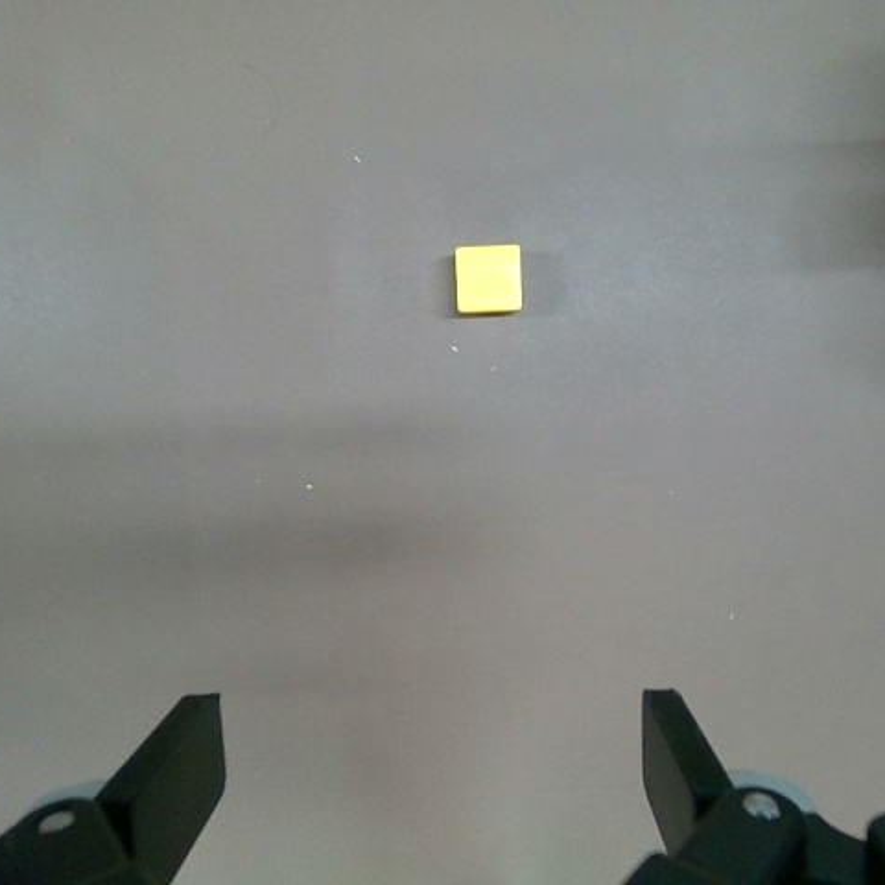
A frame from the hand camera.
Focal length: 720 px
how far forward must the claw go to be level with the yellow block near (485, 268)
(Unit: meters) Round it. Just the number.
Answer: 0.40
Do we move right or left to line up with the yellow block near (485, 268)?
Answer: right
